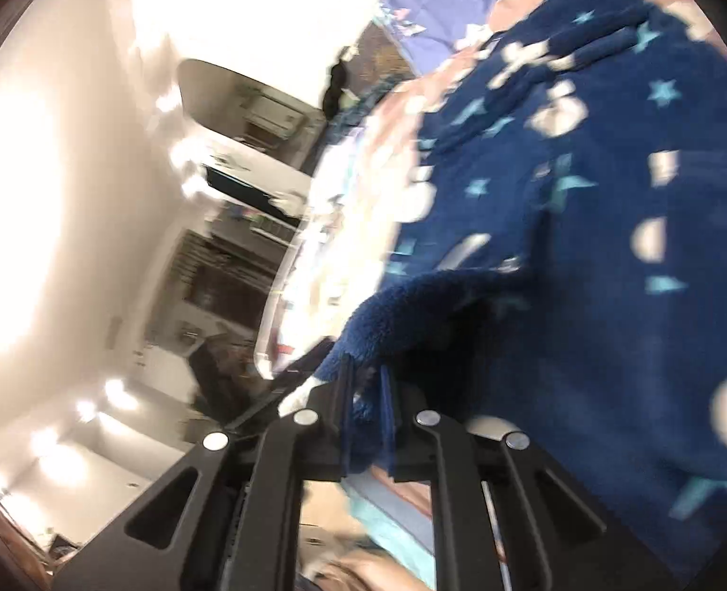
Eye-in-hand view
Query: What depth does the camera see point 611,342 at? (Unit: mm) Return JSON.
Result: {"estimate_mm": 96}
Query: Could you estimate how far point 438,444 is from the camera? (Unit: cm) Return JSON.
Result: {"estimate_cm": 6.8}
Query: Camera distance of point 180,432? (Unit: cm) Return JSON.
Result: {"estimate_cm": 332.6}
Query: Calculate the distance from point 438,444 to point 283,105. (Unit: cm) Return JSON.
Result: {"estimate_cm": 426.9}
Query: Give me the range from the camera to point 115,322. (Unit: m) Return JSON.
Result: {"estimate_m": 2.999}
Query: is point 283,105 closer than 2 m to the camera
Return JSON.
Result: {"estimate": false}
